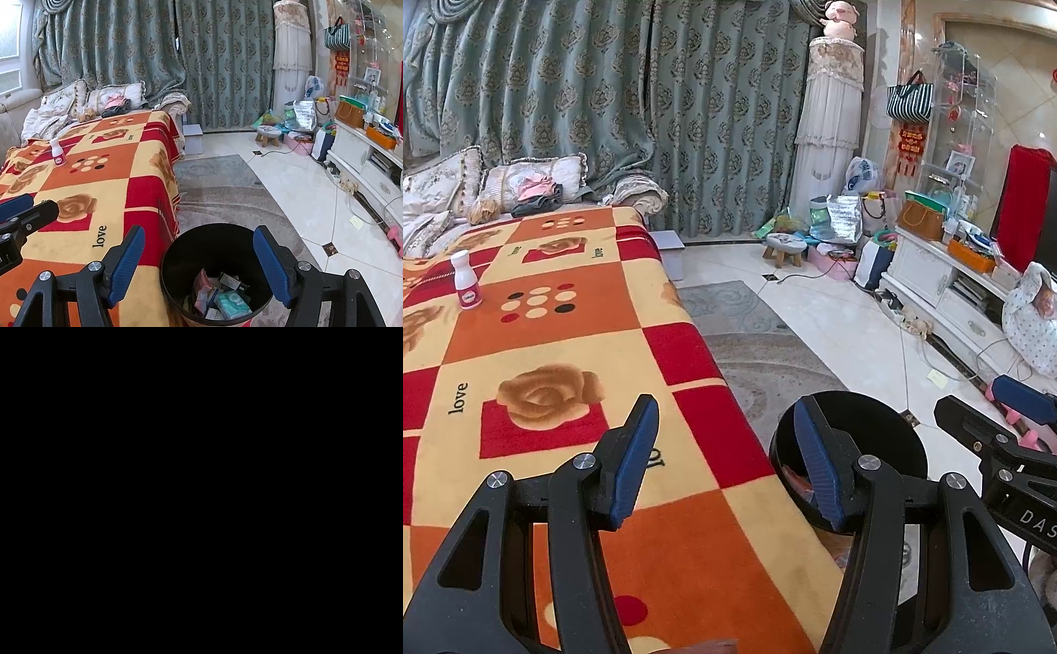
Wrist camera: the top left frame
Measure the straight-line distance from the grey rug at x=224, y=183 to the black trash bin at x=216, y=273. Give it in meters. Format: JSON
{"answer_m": 0.90}
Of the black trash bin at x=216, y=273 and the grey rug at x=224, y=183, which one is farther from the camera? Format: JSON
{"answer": "grey rug"}
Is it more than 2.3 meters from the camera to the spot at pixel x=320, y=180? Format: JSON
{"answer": false}
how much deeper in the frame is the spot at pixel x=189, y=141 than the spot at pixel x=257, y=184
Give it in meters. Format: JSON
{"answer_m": 0.36}
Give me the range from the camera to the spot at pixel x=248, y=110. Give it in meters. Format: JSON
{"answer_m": 2.31}
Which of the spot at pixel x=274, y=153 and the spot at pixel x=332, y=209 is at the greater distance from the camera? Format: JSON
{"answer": "spot at pixel x=274, y=153"}
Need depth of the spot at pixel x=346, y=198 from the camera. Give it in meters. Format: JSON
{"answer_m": 1.08}
